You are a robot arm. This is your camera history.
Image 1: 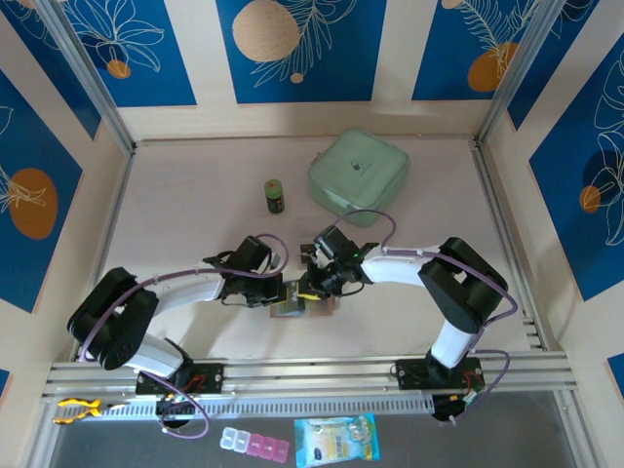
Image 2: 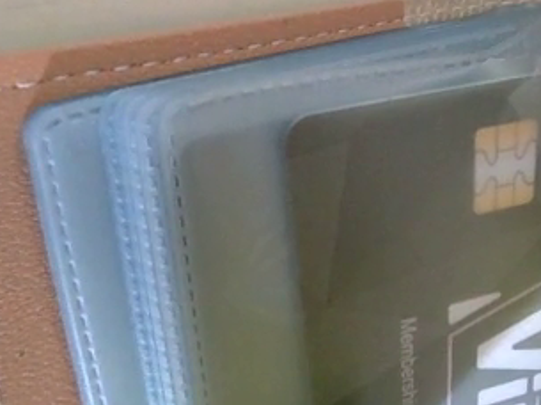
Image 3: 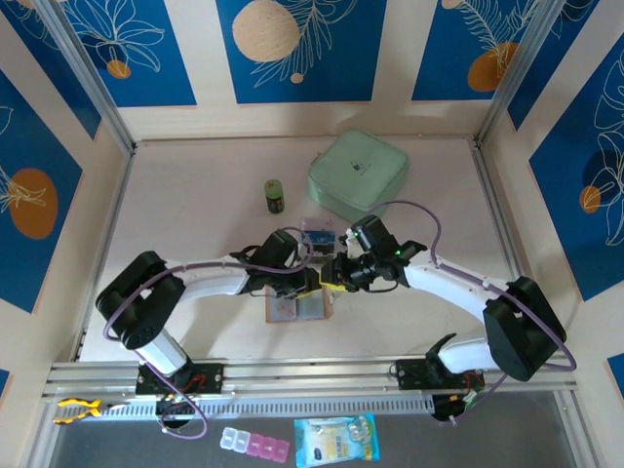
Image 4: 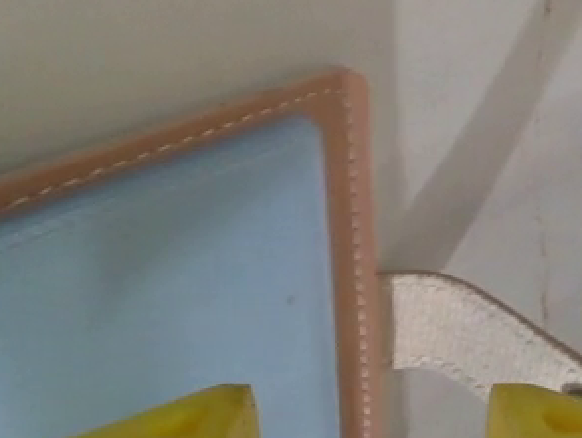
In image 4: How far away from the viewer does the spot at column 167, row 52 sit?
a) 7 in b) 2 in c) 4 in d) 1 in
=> c)
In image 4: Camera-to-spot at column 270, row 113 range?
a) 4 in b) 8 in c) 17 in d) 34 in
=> a)
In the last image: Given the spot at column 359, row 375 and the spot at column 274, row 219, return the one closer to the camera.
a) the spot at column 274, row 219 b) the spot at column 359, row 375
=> a)
